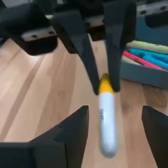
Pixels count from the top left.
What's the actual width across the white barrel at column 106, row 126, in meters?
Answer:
Approximately 0.011m.
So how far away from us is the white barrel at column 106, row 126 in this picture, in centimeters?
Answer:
It's 9.6cm away.
